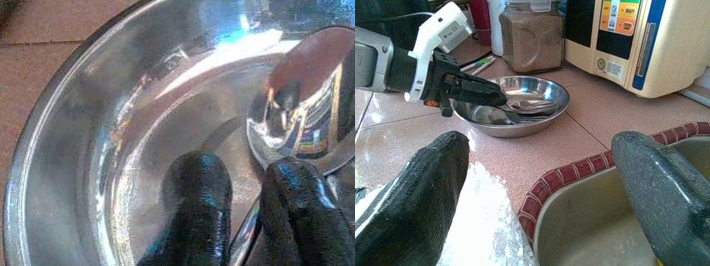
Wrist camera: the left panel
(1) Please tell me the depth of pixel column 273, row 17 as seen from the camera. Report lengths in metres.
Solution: 0.166
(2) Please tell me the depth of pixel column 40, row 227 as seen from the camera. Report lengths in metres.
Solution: 0.118
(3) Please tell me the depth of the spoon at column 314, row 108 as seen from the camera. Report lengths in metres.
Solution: 0.130
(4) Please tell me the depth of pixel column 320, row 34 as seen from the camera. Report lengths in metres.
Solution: 0.140
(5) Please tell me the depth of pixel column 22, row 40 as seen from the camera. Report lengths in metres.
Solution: 0.205
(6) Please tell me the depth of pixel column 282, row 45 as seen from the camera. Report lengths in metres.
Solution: 0.166
